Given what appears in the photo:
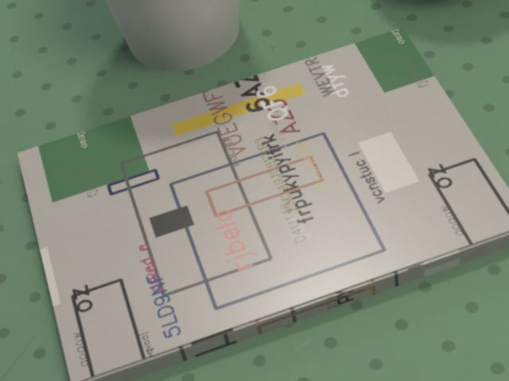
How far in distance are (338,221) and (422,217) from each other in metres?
0.033

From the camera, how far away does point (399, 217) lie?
0.416 metres

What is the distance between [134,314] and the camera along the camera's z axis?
403 millimetres

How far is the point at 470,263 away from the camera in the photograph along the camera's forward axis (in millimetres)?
409

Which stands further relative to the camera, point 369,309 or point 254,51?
point 254,51

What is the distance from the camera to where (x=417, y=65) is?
18.50 inches

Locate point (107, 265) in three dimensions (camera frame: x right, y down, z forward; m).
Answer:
(-0.059, 0.030, 0.421)

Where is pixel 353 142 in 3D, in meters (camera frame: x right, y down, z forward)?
(0.042, -0.020, 0.445)

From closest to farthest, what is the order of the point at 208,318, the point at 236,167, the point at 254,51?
the point at 208,318
the point at 236,167
the point at 254,51

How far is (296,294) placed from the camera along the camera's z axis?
1.310 ft

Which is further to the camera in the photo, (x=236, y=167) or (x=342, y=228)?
(x=236, y=167)

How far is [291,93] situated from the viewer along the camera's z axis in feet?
1.540

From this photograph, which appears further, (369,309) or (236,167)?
(236,167)

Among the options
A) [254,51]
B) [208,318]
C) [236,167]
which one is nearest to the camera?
[208,318]

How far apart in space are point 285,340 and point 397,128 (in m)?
0.109

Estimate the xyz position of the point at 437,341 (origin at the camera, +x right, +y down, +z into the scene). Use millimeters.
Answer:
(68, 56, 389)

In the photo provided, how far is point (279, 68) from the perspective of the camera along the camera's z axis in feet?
1.577

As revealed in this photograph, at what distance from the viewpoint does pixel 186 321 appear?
0.398m

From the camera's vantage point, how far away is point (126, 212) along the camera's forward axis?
1.435ft

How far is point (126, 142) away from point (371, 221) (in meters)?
0.118

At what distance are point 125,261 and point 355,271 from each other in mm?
93

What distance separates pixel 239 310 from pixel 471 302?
88 mm

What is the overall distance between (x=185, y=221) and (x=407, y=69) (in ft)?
0.408
